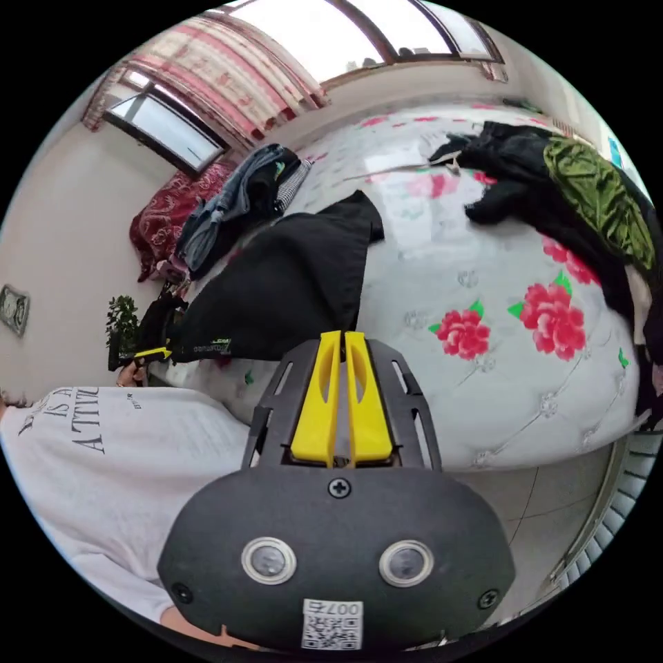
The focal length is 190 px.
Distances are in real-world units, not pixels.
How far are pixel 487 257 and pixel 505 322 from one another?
0.435 feet

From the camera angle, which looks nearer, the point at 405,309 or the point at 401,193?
the point at 405,309

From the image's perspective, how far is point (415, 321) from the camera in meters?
0.31

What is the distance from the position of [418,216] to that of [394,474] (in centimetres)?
50.6

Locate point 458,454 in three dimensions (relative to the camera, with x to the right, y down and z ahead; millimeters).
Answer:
(183, 169, 215)

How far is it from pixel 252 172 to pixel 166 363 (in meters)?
1.11

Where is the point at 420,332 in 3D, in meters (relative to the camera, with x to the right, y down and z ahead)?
(0.147, -0.009, 0.303)

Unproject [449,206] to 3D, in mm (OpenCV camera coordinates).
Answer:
(280, -312, 349)

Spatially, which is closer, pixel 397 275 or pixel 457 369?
pixel 457 369

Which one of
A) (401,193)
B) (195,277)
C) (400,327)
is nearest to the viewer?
(400,327)

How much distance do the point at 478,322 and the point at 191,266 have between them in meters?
1.26

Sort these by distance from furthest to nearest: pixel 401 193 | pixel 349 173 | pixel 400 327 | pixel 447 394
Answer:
1. pixel 349 173
2. pixel 401 193
3. pixel 400 327
4. pixel 447 394

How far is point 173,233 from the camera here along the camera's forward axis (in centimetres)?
110.1

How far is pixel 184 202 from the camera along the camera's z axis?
113.5 cm

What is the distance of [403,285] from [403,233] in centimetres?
14.6

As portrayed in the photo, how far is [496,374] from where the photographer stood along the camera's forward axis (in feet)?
0.73

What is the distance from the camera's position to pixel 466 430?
0.22 metres

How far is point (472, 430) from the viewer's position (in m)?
0.21

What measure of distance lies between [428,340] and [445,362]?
1.78 inches

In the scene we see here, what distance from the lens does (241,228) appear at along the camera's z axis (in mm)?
832

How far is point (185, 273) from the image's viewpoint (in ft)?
4.16

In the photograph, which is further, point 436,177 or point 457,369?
point 436,177

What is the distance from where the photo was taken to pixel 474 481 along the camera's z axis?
0.20m
